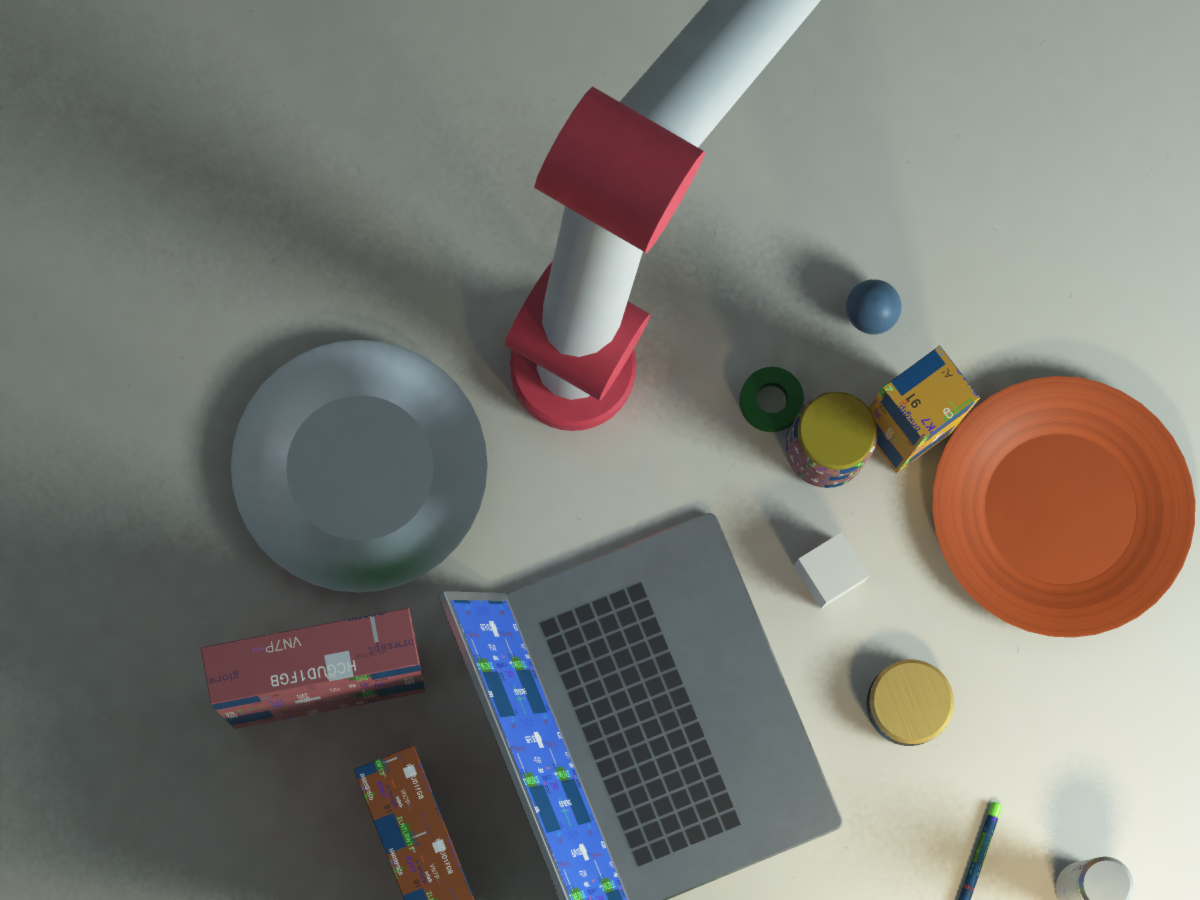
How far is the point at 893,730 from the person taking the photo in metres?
3.14

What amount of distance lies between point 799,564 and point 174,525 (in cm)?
63.3

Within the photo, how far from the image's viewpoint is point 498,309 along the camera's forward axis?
10.610 ft

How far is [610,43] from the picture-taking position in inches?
129.38

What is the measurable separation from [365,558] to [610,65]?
1.896ft

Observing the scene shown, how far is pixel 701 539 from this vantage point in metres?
3.19

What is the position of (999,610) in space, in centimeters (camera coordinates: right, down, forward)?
(40.4, 16.2, 317.6)

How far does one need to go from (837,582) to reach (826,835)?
0.835ft

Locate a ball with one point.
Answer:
(873, 306)

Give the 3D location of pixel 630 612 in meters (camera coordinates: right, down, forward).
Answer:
(0.031, 0.164, 3.172)

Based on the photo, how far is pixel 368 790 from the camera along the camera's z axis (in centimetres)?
295.4

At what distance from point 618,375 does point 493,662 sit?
34.9 cm

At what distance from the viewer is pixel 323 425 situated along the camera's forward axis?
320.3 centimetres

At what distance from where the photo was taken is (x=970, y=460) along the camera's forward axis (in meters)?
3.21

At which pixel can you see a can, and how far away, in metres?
(910, 702), 3.144 metres

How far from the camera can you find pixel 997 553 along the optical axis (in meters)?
3.20
